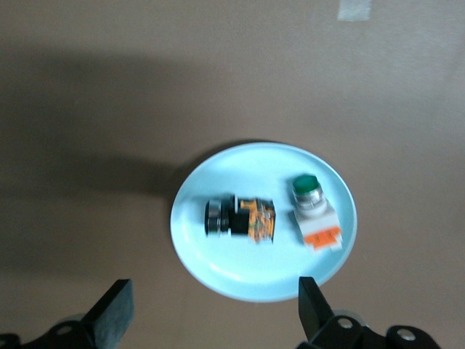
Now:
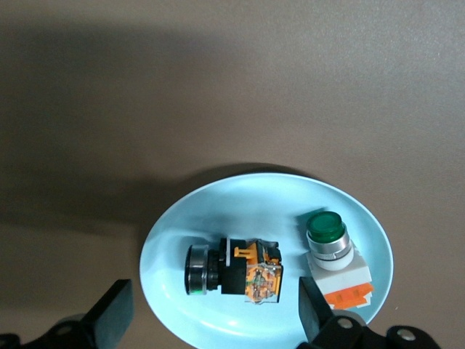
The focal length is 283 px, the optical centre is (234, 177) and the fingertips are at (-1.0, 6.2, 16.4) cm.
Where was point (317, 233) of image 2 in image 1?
[300, 189]
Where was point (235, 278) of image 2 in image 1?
[241, 222]
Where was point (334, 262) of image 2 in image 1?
[312, 210]
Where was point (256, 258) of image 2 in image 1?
[256, 208]
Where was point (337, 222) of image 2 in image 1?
[314, 181]
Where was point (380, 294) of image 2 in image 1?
[348, 238]
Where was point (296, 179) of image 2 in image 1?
[283, 150]
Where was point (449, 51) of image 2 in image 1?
[385, 62]
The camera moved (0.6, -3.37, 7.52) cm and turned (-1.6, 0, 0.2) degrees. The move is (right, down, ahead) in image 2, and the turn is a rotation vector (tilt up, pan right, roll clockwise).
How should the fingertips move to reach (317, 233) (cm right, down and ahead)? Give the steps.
Match in image 1: (300, 189)
Lens distortion: small
With the camera's turn undone = (300, 189) rotated by (1.6, 0, -0.2) degrees = (300, 181)
Disparity in y = 181 - 233 = -52 px
Pixels from centre = 181 - 177 = 4 px
Depth = (focal length × move down - pixels from centre × move ahead) / disparity = (283 × (-3.37) - 4 × 7.52) / (-52) = (-953.71 - 30.08) / (-52) = -983.79 / (-52) = 18.9 cm
Right of the camera = (x - centre x) × depth / focal length = (317 - 234) × 18.9 / 283 = 5.5 cm
Down from the camera = (y - centre y) × depth / focal length = (233 - 177) × 18.9 / 283 = 3.7 cm
From the fingertips = (right, down, depth) - fingertips = (5.5, 3.7, 18.9) - (-1.0, 6.2, 16.4) = (6.5, -2.5, 2.5) cm
Between the fingers? no
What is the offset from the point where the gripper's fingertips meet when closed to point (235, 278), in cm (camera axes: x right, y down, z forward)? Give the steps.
Match in image 1: (241, 222)
Lens distortion: small
With the camera's turn undone = (241, 222) rotated by (1.6, 0, -0.2) degrees = (241, 214)
Disparity in y = 214 - 278 = -64 px
Pixels from centre = 214 - 177 = 37 px
Depth = (focal length × move down - pixels from centre × move ahead) / disparity = (283 × (-3.37) - 37 × 7.52) / (-64) = (-953.71 - 278.24) / (-64) = -1231.95 / (-64) = 19.2 cm
Right of the camera = (x - centre x) × depth / focal length = (235 - 234) × 19.2 / 283 = 0.1 cm
Down from the camera = (y - centre y) × depth / focal length = (278 - 177) × 19.2 / 283 = 6.9 cm
From the fingertips = (right, down, depth) - fingertips = (0.1, 6.9, 19.2) - (-1.0, 6.2, 16.4) = (1.1, 0.7, 2.8) cm
Between the fingers? no
